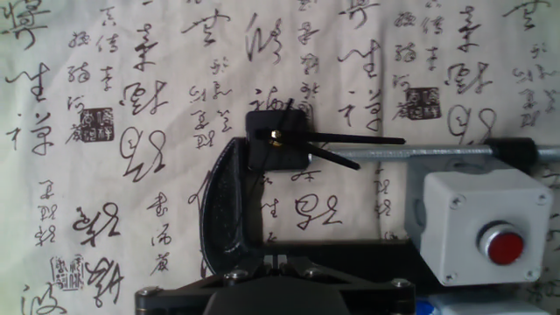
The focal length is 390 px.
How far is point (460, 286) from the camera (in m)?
0.338
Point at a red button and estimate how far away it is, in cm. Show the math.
Position in the image: (506, 244)
Edges: (493, 261), (518, 235)
Apparent span = √((518 - 493)² + (261 - 235)²) = 36 px
Physical span ≈ 2.4 cm
Distance from the camera = focal length × physical span / apparent span = 390 × 2.4 / 36 = 26.0 cm
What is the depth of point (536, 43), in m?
0.376
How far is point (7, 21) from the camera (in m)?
0.352
